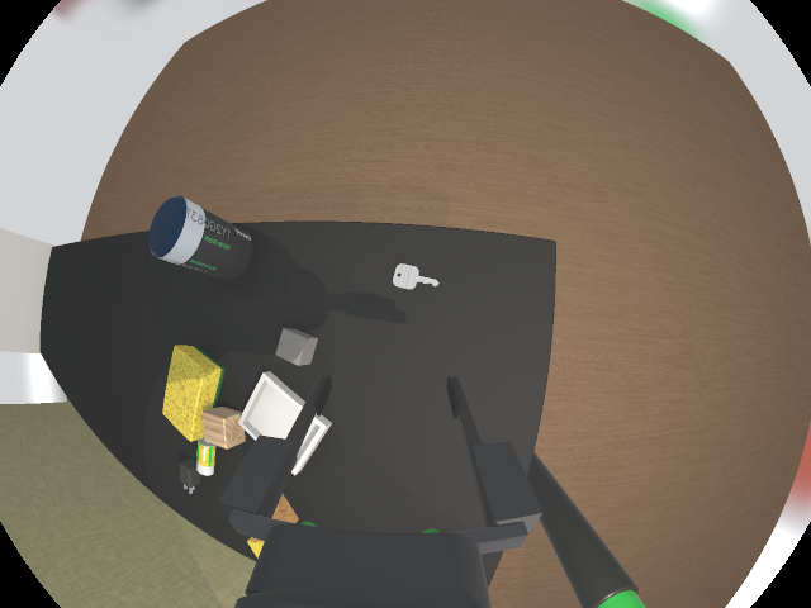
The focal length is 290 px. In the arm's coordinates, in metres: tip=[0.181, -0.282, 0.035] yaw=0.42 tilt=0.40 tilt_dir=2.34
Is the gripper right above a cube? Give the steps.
Cube: pixel (297, 346)
Spot straight below the gripper: (411, 367)
Error right in the image ≈ -0.108 m
Error up in the image ≈ 0.019 m
Image right, in the arm's axes = (cos(yaw), sin(yaw)) = (cos(0.42), sin(0.42)) = (0.913, 0.408)
Image up, in the arm's axes = (-sin(yaw), cos(yaw)) = (-0.408, 0.913)
Move = error right × image right + error up × image up = -0.108 × (0.913, 0.408) + 0.019 × (-0.408, 0.913) = (-0.106, -0.027) m
New position = tip + move = (0.181, -0.282) + (-0.106, -0.027) = (0.075, -0.309) m
Distance to move = √((-0.106)² + (-0.027)²) = 0.109 m
Lined up (within 0.02 m)? 0.109 ≥ 0.02, so no
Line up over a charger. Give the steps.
Charger: pixel (189, 474)
Spot straight below the gripper: (411, 367)
Error right in the image ≈ -0.306 m
Error up in the image ≈ -0.175 m
Image right, in the arm's axes = (cos(yaw), sin(yaw)) = (cos(0.42), sin(0.42)) = (0.913, 0.408)
Image up, in the arm's axes = (-sin(yaw), cos(yaw)) = (-0.408, 0.913)
Move = error right × image right + error up × image up = -0.306 × (0.913, 0.408) + (-0.175) × (-0.408, 0.913) = (-0.208, -0.285) m
New position = tip + move = (0.181, -0.282) + (-0.208, -0.285) = (-0.027, -0.567) m
Distance to move = √((-0.208)² + (-0.285)²) = 0.353 m
Lined up to begin with (within 0.02 m)? 0.353 ≥ 0.02, so no
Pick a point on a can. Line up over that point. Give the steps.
Can: pixel (199, 240)
Spot straight below the gripper: (411, 367)
Error right in the image ≈ -0.196 m
Error up in the image ≈ 0.117 m
Image right, in the arm's axes = (cos(yaw), sin(yaw)) = (cos(0.42), sin(0.42)) = (0.913, 0.408)
Image up, in the arm's axes = (-sin(yaw), cos(yaw)) = (-0.408, 0.913)
Move = error right × image right + error up × image up = -0.196 × (0.913, 0.408) + 0.117 × (-0.408, 0.913) = (-0.227, 0.027) m
New position = tip + move = (0.181, -0.282) + (-0.227, 0.027) = (-0.046, -0.255) m
Distance to move = √((-0.227)² + 0.027²) = 0.229 m
Lined up to begin with (within 0.02 m)? 0.229 ≥ 0.02, so no
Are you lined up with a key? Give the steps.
Key: pixel (409, 278)
Spot straight below the gripper: (411, 367)
Error right in the image ≈ 0.000 m
Error up in the image ≈ 0.088 m
Image right, in the arm's axes = (cos(yaw), sin(yaw)) = (cos(0.42), sin(0.42)) = (0.913, 0.408)
Image up, in the arm's axes = (-sin(yaw), cos(yaw)) = (-0.408, 0.913)
Move = error right × image right + error up × image up = 0.000 × (0.913, 0.408) + 0.088 × (-0.408, 0.913) = (-0.036, 0.080) m
New position = tip + move = (0.181, -0.282) + (-0.036, 0.080) = (0.145, -0.202) m
Distance to move = √((-0.036)² + 0.080²) = 0.088 m
Lined up (within 0.02 m)? 0.088 ≥ 0.02, so no
